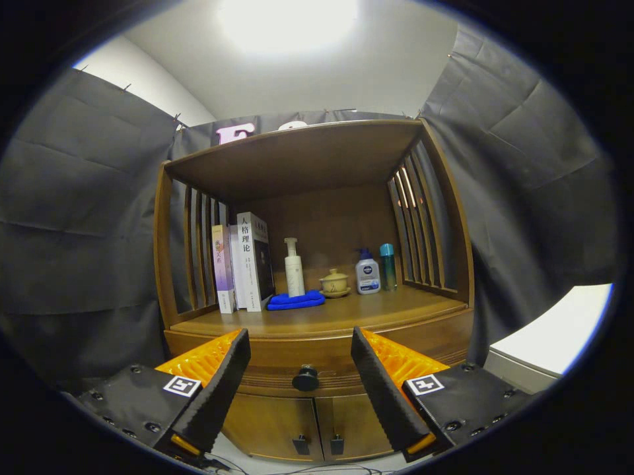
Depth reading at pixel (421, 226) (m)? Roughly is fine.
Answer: 0.48 m
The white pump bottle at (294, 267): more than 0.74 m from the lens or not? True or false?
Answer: False
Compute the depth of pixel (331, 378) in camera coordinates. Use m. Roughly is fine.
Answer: 0.23 m
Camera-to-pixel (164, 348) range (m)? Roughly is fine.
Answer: 0.64 m
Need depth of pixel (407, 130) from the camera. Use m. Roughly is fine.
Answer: 0.36 m
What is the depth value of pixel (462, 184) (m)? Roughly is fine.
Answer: 0.89 m
